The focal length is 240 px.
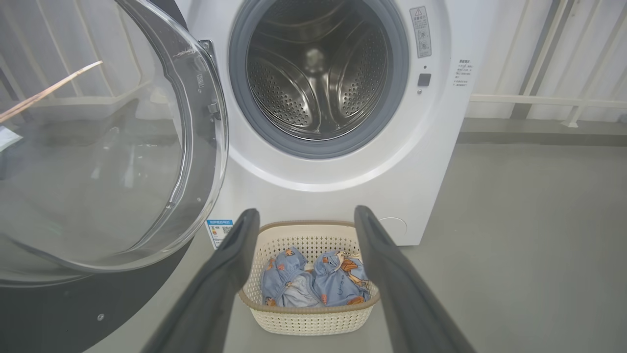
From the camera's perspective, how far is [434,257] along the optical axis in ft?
2.15

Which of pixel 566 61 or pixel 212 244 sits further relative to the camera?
pixel 566 61

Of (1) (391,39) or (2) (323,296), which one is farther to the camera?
(2) (323,296)

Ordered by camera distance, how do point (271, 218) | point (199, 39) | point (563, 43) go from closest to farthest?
point (199, 39) < point (271, 218) < point (563, 43)

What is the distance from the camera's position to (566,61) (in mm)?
1143

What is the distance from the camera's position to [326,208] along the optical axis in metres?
0.59

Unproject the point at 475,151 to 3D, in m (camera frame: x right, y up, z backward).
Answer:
(0.830, 0.094, -1.216)

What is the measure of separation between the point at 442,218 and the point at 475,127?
0.83 meters

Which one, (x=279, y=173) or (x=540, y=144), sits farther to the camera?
(x=540, y=144)

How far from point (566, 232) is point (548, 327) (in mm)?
389

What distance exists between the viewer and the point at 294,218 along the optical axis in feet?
1.97

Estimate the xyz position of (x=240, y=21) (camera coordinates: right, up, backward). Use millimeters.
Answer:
(-114, 240, -388)

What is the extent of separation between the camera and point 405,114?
0.49 m

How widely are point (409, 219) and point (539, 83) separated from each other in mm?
1324

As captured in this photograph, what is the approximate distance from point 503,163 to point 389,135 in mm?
933

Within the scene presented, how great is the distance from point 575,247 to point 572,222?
0.444 feet

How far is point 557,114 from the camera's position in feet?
4.37

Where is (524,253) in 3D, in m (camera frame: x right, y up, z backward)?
(0.595, -0.232, -0.659)

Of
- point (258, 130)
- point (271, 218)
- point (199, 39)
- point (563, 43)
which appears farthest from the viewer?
point (563, 43)

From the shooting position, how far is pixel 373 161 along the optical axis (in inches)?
21.29

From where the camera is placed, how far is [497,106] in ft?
4.62

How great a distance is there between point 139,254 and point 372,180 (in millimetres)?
449

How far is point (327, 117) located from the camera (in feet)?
1.70
